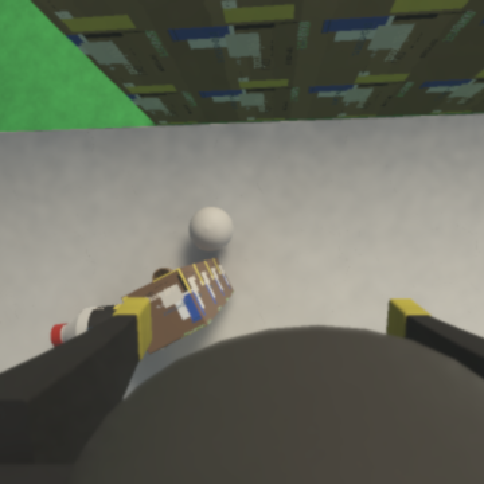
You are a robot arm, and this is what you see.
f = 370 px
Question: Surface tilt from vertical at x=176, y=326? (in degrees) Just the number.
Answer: 90

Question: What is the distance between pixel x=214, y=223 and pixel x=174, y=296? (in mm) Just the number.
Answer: 163

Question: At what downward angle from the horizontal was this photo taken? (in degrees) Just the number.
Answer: 85

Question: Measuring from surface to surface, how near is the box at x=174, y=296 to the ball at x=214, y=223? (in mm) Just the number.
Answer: 9

